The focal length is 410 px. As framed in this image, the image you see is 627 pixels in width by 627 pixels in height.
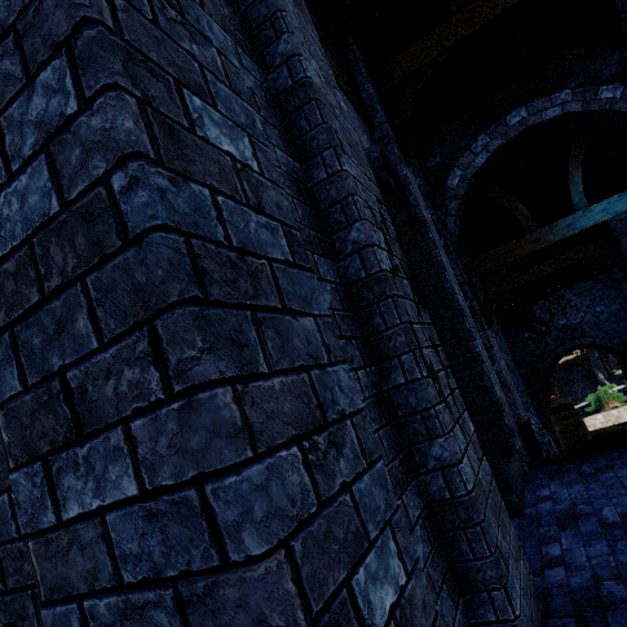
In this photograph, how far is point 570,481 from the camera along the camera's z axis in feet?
16.1

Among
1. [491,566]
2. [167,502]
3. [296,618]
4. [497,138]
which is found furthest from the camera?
[497,138]

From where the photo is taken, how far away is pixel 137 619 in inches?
37.3

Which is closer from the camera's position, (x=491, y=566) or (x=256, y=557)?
(x=256, y=557)

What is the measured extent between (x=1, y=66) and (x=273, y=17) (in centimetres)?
246

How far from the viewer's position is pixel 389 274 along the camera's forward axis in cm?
277

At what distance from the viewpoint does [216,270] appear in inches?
42.6

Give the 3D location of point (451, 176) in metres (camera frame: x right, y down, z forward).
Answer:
(3.10, -3.01, 9.27)

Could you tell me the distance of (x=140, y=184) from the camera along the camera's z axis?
994mm

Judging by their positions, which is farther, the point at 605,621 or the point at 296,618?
the point at 605,621

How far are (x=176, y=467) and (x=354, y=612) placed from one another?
1.88 ft

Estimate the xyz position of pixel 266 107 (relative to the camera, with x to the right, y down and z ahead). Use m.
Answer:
(-0.30, -1.36, 2.89)

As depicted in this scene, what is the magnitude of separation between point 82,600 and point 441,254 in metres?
6.26

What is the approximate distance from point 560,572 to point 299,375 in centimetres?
348

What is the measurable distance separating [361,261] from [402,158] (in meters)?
4.85

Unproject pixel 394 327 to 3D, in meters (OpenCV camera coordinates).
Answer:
(0.53, 0.10, 2.63)

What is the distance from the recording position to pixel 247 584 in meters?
0.81

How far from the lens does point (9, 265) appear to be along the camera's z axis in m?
1.21

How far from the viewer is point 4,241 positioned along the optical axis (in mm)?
1221

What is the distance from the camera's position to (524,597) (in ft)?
8.15

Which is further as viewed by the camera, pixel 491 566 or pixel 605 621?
pixel 605 621

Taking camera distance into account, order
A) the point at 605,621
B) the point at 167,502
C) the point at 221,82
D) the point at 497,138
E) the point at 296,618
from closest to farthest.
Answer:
the point at 296,618 → the point at 167,502 → the point at 221,82 → the point at 605,621 → the point at 497,138

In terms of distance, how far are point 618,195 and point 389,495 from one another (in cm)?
992
